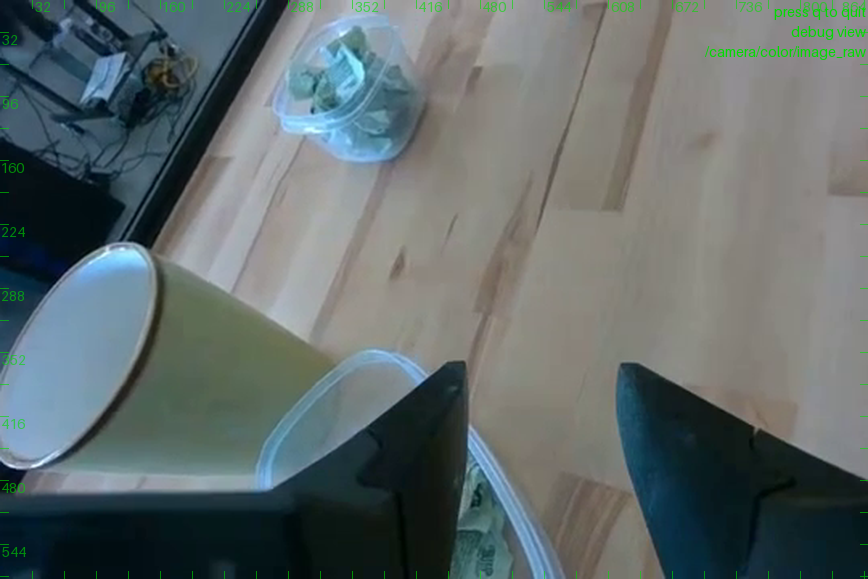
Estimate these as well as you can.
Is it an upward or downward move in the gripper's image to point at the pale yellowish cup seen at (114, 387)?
Down.
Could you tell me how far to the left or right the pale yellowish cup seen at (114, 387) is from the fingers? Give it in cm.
Left: 14.6 centimetres.
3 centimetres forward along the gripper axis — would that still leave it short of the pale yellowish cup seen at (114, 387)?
Yes.
